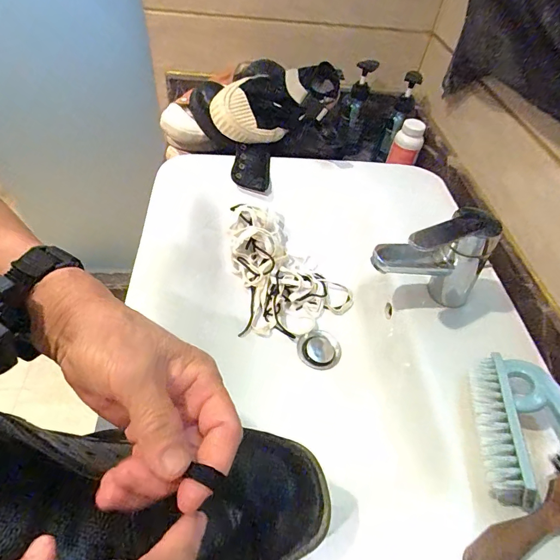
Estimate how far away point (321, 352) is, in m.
0.522
